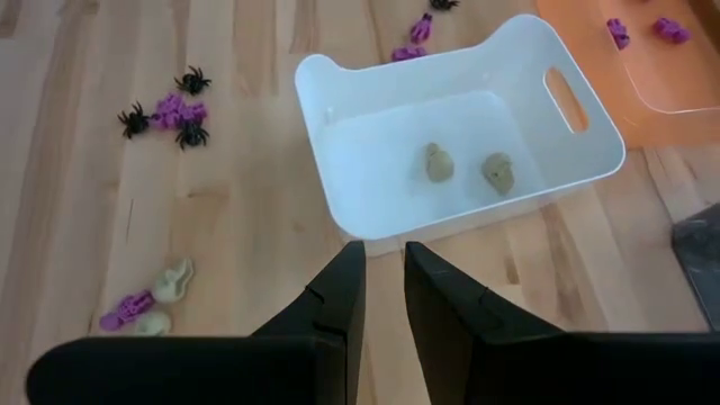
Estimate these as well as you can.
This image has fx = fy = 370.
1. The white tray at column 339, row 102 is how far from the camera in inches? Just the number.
11.8
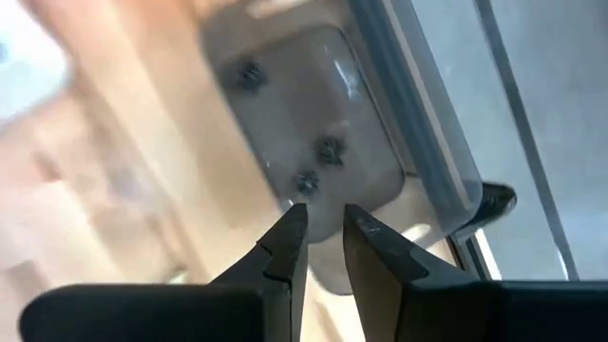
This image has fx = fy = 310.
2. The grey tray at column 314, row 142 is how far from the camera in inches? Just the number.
10.7
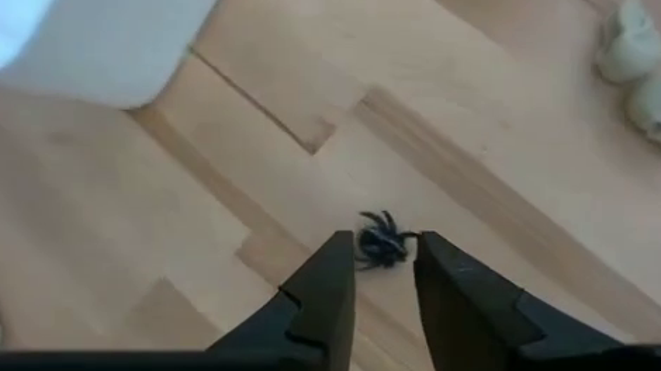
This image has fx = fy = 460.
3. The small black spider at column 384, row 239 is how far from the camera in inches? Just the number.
7.6
